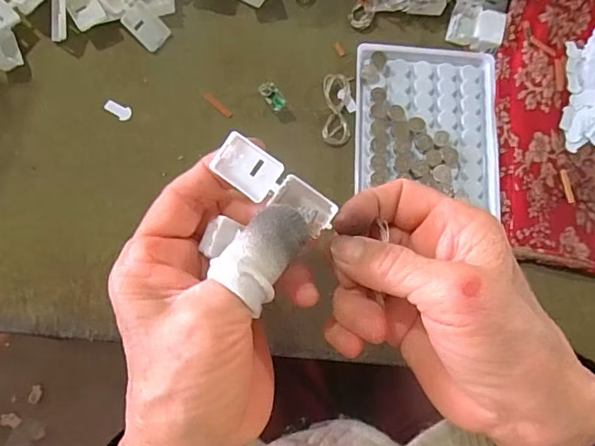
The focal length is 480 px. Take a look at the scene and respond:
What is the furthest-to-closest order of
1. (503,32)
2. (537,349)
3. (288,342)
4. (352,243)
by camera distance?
1. (503,32)
2. (288,342)
3. (352,243)
4. (537,349)

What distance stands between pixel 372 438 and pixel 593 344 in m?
0.15

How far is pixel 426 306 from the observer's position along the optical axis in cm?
19.3

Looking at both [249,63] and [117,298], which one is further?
[249,63]

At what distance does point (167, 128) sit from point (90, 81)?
0.06 metres

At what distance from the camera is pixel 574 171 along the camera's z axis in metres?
0.32

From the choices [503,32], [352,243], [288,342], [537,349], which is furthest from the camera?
[503,32]

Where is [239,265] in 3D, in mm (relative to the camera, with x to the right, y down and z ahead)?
(-22, 16, 185)

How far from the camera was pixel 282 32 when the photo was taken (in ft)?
1.07

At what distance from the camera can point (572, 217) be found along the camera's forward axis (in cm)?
31.4

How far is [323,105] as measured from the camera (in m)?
0.32

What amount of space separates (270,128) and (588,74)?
213 millimetres

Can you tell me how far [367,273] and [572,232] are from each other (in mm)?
177

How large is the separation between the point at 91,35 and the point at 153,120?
71 millimetres

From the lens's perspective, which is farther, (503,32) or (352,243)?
(503,32)

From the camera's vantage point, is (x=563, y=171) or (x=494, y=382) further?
(x=563, y=171)

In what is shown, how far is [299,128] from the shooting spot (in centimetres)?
31.7

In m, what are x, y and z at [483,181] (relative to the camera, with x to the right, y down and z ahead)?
(0.120, -0.027, 0.317)

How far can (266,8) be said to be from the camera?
12.93 inches

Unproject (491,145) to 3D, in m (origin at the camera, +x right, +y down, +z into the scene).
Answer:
(0.126, -0.051, 0.320)

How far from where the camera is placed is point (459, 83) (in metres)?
0.33

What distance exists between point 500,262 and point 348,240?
0.209 ft

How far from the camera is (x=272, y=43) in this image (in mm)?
325
